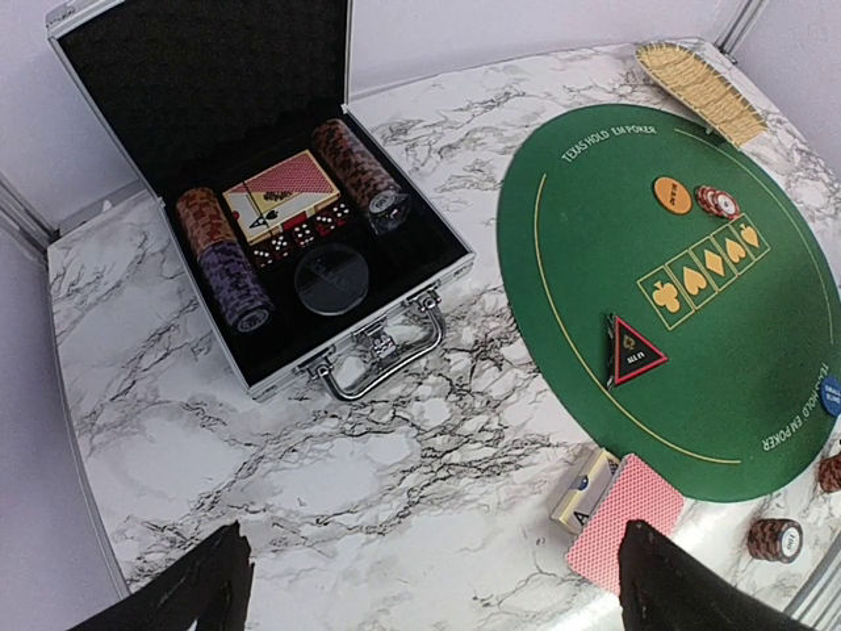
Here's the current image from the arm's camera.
Pushing the black triangular marker at 637,355 from its left side in the image, would it travel toward the middle or the edge of the photo? The edge.
If the red-backed card deck at 640,493 got shoved toward the marble at 392,509, would it move to the right from the camera's view? No.
If a pointer landed on the marble at 392,509 when it was meant for the red-backed card deck at 640,493, which direction would correct it, right or left? Right.
Would it be wrong to say the black triangular marker at 637,355 is in the left half of the picture? Yes.
